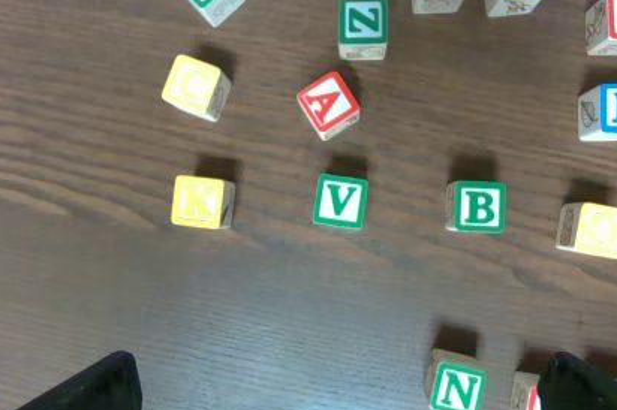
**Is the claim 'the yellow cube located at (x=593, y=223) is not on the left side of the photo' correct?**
Yes.

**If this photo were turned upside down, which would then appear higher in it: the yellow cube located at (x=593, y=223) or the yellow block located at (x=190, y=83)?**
The yellow cube.

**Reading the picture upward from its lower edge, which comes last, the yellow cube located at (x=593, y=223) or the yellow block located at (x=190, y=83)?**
The yellow block.

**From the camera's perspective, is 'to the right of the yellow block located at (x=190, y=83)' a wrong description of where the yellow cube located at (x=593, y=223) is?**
No.

